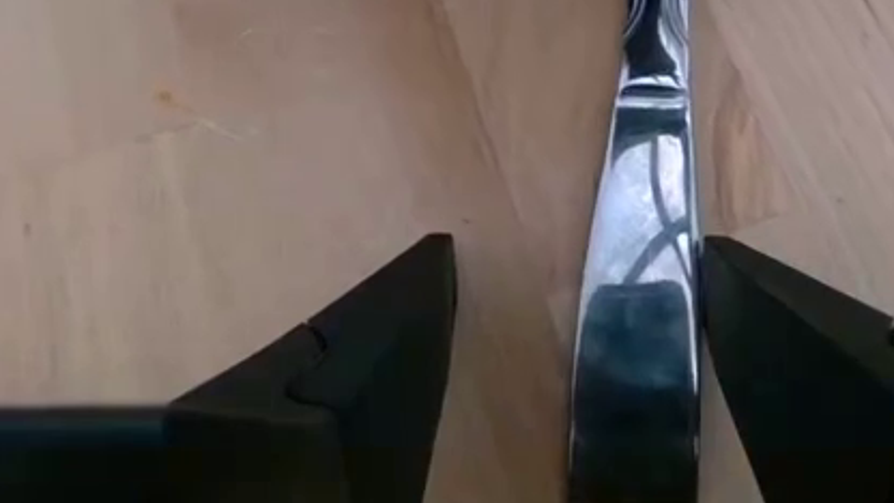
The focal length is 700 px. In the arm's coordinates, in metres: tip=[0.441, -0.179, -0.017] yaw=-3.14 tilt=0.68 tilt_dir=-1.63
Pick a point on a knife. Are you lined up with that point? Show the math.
Knife: at (641, 276)
Where the gripper would land if lowered vertically: (581, 273)
Gap right in the image: about 0.006 m
Gap up in the image: about -0.003 m
Image right, in the arm's axes = (cos(yaw), sin(yaw)) = (cos(-3.14), sin(-3.14)) = (-1.000, -0.002)
Image up, in the arm's axes = (-sin(yaw), cos(yaw)) = (0.002, -1.000)
Move = gap right * image right + gap up * image up = 0.006 * (-1.000, -0.002) + (-0.003) * (0.002, -1.000) = (-0.006, 0.003) m
Goal = tip + move = (0.441, -0.179) + (-0.006, 0.003) = (0.435, -0.176) m
Distance to move = sqrt((-0.006)^2 + 0.003^2) = 0.007 m
Lined up (within 0.02 m)? 0.007 < 0.02, so yes
